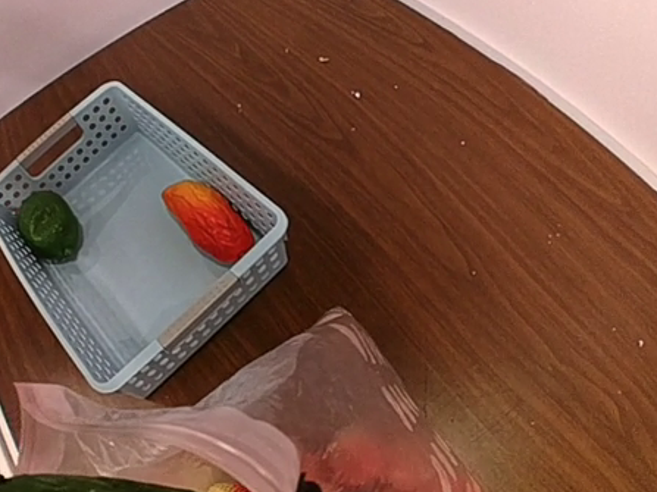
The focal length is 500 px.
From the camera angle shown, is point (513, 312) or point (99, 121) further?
point (99, 121)

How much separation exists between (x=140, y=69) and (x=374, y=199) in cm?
38.7

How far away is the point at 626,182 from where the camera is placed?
0.49 metres

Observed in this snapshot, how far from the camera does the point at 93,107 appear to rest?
1.632ft

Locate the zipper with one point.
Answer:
(165, 429)

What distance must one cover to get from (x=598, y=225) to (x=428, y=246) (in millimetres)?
186

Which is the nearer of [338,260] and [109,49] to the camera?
[338,260]

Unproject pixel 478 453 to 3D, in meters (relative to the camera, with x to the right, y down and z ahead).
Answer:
(0.127, 0.172, 0.380)

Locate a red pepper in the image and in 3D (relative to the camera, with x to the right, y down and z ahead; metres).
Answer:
[207,219], at (-0.111, -0.024, 0.450)

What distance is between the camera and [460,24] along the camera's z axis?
2.028ft

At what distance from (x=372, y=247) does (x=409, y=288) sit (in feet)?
0.18

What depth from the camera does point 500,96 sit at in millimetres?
554

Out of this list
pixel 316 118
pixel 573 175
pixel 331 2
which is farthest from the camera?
pixel 331 2

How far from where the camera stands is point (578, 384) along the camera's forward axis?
1.303ft

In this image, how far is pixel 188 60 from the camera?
62.8 centimetres

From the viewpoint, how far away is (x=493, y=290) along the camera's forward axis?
1.461 feet

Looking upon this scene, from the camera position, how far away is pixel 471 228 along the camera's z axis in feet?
1.56

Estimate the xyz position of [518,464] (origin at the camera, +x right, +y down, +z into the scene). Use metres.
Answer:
(0.161, 0.183, 0.372)

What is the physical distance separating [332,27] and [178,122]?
246mm
